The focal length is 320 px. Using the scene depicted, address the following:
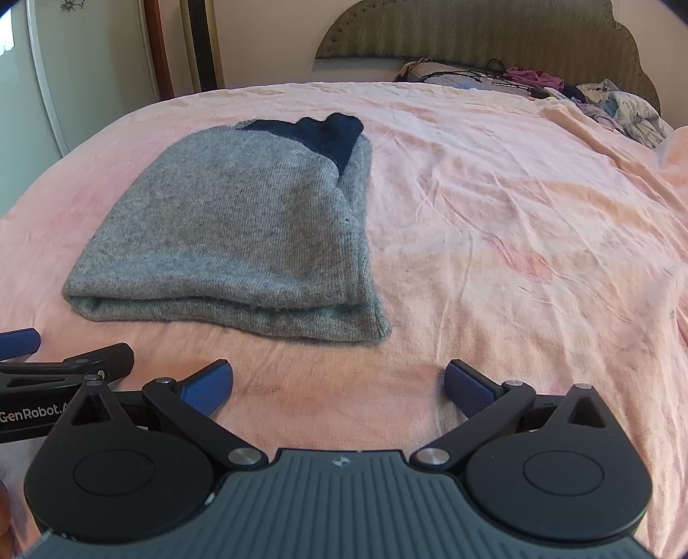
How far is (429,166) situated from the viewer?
0.293 meters

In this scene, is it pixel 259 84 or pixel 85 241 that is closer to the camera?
pixel 85 241

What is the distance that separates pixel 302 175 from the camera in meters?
0.207

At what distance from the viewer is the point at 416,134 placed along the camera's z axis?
1.156 ft

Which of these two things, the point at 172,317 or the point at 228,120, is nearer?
the point at 172,317

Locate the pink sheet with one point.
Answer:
[536, 215]

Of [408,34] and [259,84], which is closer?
[408,34]

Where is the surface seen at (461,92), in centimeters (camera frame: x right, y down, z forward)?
(26.0, -43.2, 56.9)

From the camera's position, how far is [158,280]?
155 millimetres

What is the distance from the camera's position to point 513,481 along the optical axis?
0.045m

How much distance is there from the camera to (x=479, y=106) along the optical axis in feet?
1.558

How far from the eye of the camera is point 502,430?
0.067m

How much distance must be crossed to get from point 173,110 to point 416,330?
0.695 metres

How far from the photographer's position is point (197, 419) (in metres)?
0.069

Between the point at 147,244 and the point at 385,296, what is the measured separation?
158mm

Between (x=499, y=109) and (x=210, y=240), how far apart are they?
1.874 ft

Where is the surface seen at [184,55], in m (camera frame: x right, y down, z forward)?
(-0.750, -1.111, 1.076)

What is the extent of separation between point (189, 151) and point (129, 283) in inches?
5.59
